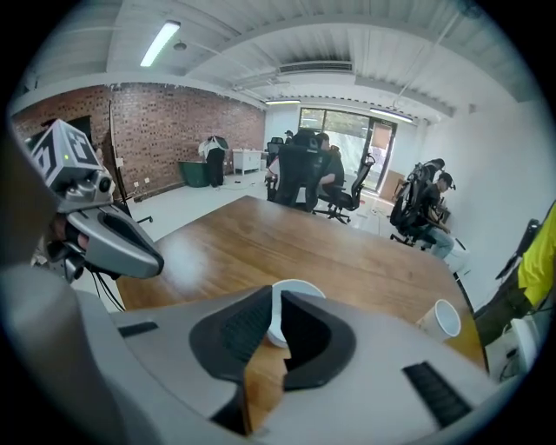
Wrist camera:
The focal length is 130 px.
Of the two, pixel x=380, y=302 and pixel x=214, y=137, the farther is pixel x=214, y=137.
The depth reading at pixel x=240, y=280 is 25 cm.
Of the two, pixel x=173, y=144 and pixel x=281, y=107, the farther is pixel x=281, y=107.
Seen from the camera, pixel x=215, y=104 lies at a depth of 260 cm.
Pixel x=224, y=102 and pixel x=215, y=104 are 34 cm apart.
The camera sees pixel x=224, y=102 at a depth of 280 cm.
